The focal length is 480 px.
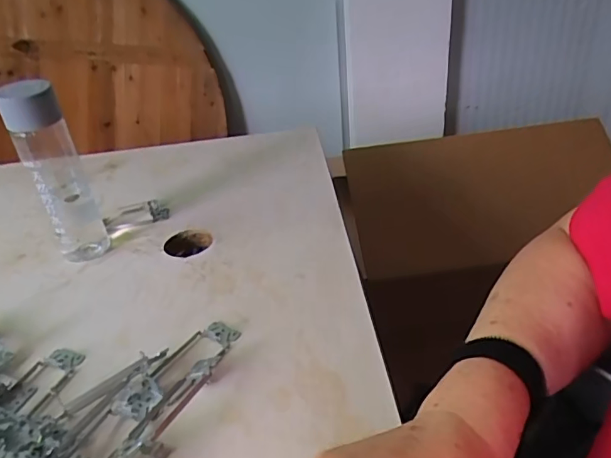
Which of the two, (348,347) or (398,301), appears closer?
(348,347)

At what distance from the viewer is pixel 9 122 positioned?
481mm

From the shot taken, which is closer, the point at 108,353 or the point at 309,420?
the point at 309,420

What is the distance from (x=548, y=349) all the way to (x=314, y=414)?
17.5 centimetres

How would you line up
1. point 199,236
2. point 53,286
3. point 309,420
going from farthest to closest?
point 199,236
point 53,286
point 309,420

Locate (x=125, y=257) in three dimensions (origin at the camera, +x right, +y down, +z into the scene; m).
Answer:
(-0.216, 0.034, 0.577)

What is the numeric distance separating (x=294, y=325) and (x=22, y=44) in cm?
119.4

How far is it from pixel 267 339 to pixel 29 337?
235 mm

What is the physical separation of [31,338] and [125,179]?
1.180ft

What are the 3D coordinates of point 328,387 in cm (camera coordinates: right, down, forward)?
(1.9, 12.9, 39.4)

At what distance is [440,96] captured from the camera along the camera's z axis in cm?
157.9

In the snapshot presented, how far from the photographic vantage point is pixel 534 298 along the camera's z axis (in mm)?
334

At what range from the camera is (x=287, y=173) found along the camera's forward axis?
2.383 feet

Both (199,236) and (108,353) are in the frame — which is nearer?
(108,353)

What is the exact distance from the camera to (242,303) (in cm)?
48.1

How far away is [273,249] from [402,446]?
1.064 ft

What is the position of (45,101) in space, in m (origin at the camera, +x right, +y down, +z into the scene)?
(-0.266, -0.130, 0.489)

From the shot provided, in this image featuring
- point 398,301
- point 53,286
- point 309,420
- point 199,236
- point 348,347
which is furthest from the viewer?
point 398,301

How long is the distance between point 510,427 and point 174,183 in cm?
62.4

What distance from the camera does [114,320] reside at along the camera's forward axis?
48.4 centimetres

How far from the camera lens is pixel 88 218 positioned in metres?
0.599

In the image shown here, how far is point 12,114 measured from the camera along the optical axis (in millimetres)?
474

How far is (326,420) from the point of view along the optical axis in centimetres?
37.1
